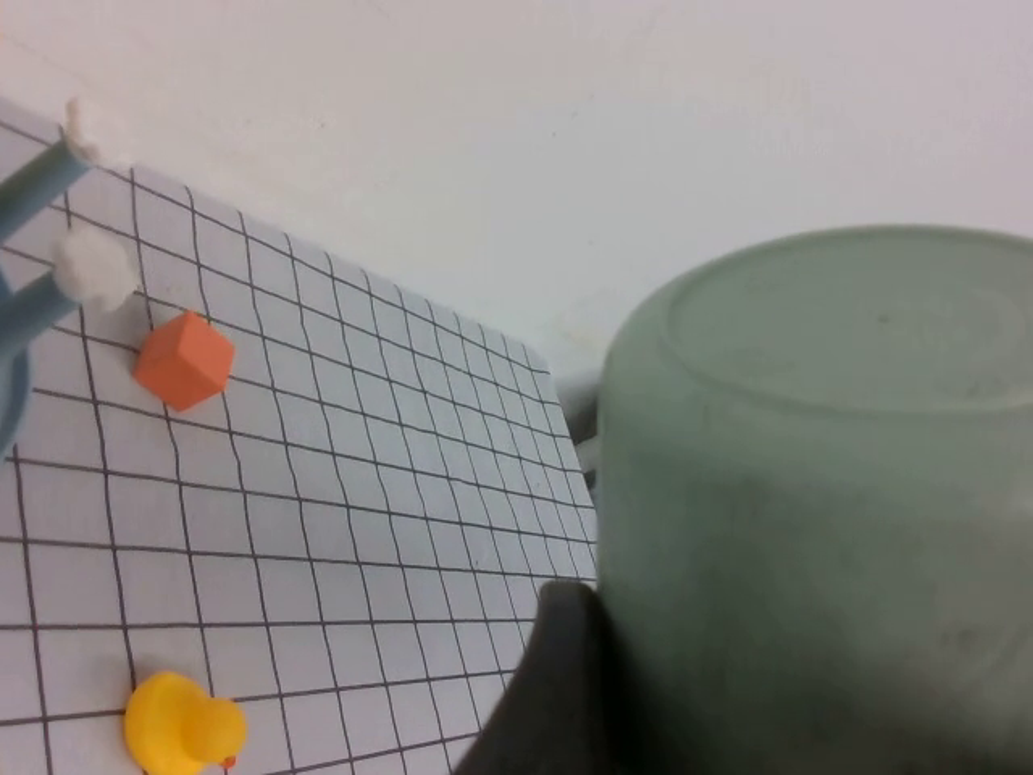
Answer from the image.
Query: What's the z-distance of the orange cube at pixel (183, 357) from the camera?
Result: roughly 42.9 cm
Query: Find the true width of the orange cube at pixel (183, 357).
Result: roughly 3.9 cm
